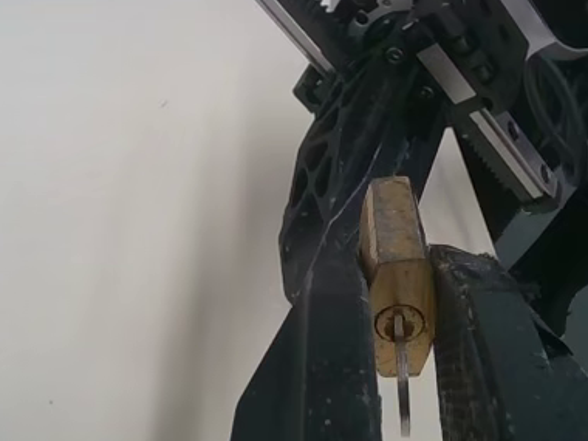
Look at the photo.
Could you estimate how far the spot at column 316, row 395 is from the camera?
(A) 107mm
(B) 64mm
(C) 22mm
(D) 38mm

(B) 64mm

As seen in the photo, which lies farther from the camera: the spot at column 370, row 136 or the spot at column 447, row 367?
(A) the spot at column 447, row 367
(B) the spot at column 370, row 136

(B) the spot at column 370, row 136

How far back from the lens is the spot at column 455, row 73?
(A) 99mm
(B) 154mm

(B) 154mm

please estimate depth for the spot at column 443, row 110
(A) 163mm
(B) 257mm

(A) 163mm

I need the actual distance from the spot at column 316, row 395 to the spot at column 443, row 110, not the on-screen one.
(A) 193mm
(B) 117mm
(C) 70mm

(B) 117mm

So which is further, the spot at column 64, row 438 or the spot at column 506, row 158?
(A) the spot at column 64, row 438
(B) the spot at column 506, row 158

(A) the spot at column 64, row 438

